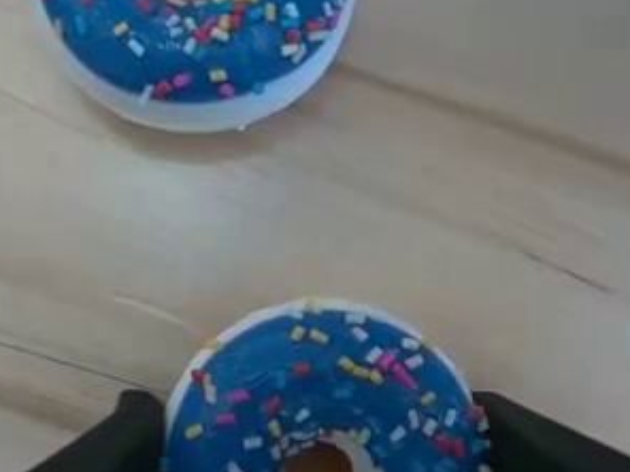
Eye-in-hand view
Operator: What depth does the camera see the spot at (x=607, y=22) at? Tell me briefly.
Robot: The spot at (x=607, y=22) sits 12.2 cm from the camera.
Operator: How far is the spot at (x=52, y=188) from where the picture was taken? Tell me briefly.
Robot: The range from the camera to the spot at (x=52, y=188) is 10.8 cm.
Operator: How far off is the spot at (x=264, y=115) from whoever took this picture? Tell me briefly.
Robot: The estimated depth of the spot at (x=264, y=115) from the camera is 11.4 cm.
